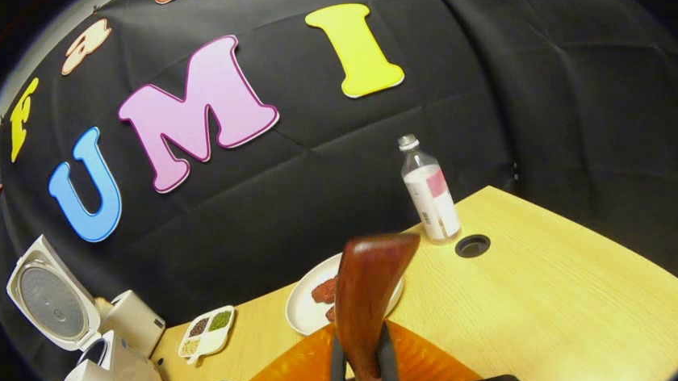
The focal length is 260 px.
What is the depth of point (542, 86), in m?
0.471
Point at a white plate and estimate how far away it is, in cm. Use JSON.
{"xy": [307, 304], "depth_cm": 40.5}
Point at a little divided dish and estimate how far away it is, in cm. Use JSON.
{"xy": [206, 331], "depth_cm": 42.7}
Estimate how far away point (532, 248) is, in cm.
28.9
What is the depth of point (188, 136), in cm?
47.6
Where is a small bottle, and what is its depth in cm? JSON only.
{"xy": [430, 191], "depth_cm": 35.6}
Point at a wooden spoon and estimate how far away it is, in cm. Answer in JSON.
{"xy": [367, 300], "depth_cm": 9.7}
